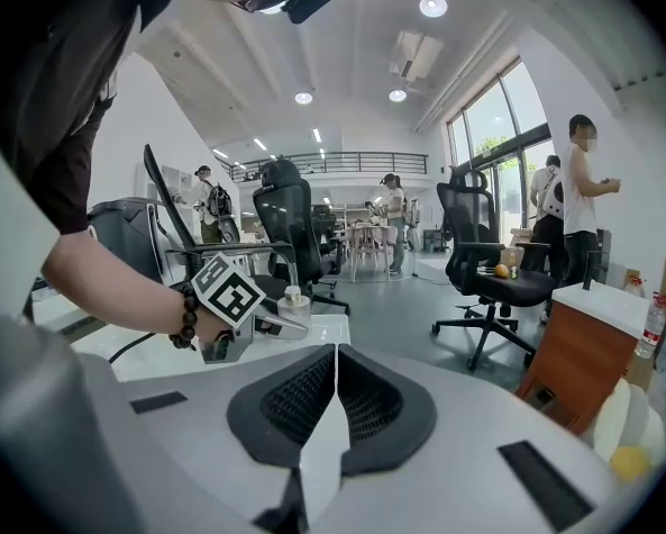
Prompt: From where this photo was taken, how far away is pixel (440, 137)? No need to be exact.
Response: As far as I can tell, pixel (440, 137) is 3.9 metres from the camera.

Prompt: From where this photo was taken, how far away is pixel (251, 209)? No need to be exact.
Response: As far as I can tell, pixel (251, 209) is 5.7 metres from the camera.

Prompt: From where this photo was taken, how far away is pixel (257, 126)? No need to be exact.
Response: As far as I can tell, pixel (257, 126) is 5.0 metres from the camera.

Prompt: From where this photo was taken, how far away is the bottle at pixel (293, 306)? No need to be exact.
Response: As far as I can tell, the bottle at pixel (293, 306) is 0.3 metres from the camera.

Prompt: From where this photo was taken, how far away is pixel (225, 261)? No need to be exact.
Response: As far as I can tell, pixel (225, 261) is 0.2 metres from the camera.

Prompt: From where this photo was taken, how far away is pixel (461, 138)? No need to be exact.
Response: As far as I can tell, pixel (461, 138) is 3.4 metres from the camera.

